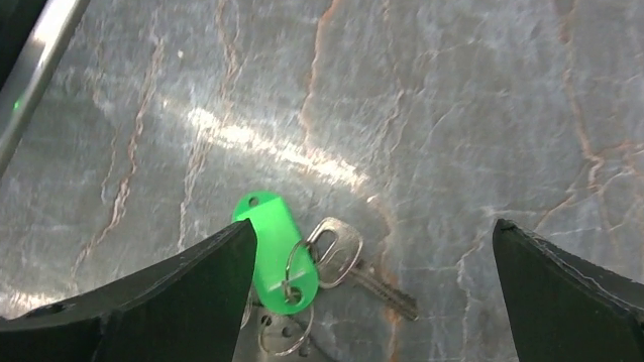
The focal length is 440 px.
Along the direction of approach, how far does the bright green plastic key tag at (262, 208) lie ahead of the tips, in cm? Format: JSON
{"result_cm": 1.4}
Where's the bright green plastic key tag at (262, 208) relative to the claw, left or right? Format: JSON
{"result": "left"}
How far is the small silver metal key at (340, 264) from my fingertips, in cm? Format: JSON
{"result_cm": 3.0}
